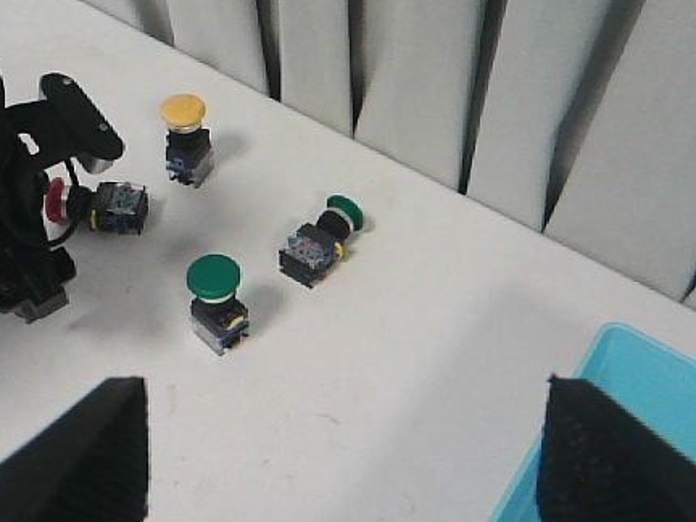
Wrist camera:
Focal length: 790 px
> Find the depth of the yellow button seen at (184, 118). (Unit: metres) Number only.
0.658
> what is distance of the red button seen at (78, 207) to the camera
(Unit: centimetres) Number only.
65.6
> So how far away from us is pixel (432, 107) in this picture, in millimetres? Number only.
667
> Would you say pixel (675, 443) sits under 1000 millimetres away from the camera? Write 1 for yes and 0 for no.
1
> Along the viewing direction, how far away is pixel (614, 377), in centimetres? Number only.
53.7
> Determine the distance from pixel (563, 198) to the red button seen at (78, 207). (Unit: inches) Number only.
15.7
